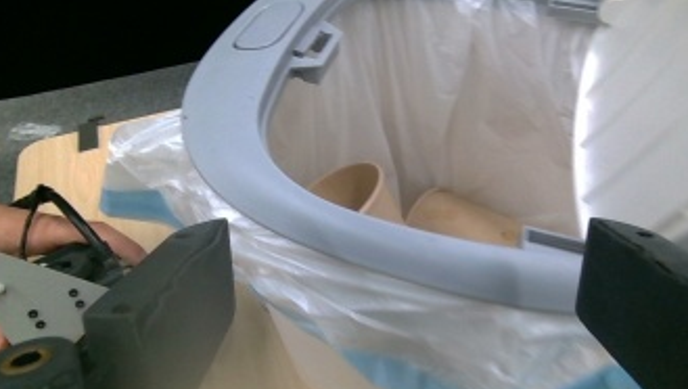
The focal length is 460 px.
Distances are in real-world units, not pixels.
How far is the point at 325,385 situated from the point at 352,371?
0.155 ft

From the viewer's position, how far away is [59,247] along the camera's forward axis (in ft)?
1.005

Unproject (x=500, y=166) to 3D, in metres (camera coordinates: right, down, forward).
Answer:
(0.110, -0.020, 0.313)

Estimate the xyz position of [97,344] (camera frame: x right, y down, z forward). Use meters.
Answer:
(-0.035, 0.021, 0.064)

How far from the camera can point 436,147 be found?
317 millimetres

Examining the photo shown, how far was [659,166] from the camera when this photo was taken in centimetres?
13.5

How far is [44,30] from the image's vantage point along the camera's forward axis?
1276 millimetres

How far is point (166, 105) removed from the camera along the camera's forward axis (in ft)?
5.292

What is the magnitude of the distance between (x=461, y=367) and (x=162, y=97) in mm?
1684

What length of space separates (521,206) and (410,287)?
0.702 ft

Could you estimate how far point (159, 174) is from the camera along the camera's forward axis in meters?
0.185

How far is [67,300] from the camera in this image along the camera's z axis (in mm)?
260

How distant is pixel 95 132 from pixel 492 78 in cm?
45.4

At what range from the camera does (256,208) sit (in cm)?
14.1

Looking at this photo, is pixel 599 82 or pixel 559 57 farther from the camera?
pixel 559 57

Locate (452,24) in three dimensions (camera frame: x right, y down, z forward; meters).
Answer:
(0.060, -0.094, 0.253)

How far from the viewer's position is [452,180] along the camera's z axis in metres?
0.337

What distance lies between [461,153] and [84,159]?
406 millimetres

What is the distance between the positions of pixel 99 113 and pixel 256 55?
163.0 cm

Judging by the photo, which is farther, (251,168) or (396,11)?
(396,11)

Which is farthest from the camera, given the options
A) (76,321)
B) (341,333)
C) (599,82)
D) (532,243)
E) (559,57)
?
(76,321)

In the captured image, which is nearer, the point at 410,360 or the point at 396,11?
the point at 410,360

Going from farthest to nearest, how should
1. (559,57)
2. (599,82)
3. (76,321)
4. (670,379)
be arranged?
1. (76,321)
2. (559,57)
3. (599,82)
4. (670,379)
